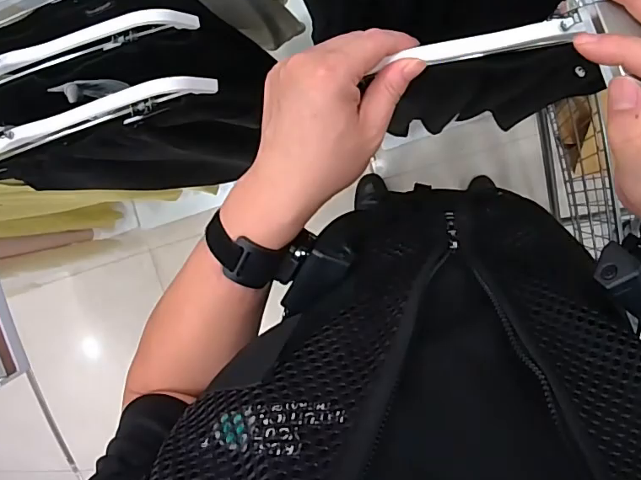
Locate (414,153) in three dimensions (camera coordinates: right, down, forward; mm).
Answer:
(262, -245, 1431)

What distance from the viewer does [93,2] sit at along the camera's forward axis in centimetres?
44.8

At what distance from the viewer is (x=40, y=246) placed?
115.7 centimetres

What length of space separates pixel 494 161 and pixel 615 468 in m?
1.34

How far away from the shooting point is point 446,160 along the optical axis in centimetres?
144.5

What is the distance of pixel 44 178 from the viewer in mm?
561

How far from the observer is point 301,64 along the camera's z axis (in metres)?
0.32

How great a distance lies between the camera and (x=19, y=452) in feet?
5.97

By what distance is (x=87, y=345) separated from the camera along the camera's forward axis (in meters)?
1.73

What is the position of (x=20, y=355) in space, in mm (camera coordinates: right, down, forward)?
(-226, 89, 334)

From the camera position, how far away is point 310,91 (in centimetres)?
31.0

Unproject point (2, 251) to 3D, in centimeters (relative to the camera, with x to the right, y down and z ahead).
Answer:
(-74.7, 4.4, 104.3)

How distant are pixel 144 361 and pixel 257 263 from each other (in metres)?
0.14

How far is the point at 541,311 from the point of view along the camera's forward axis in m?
0.29

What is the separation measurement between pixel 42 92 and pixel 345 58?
0.39m

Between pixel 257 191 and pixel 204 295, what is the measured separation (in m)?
0.09
